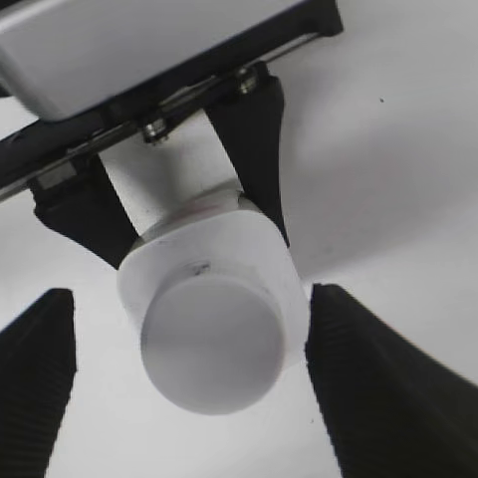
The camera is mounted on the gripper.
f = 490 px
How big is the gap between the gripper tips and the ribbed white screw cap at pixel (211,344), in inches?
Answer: 0.4 in
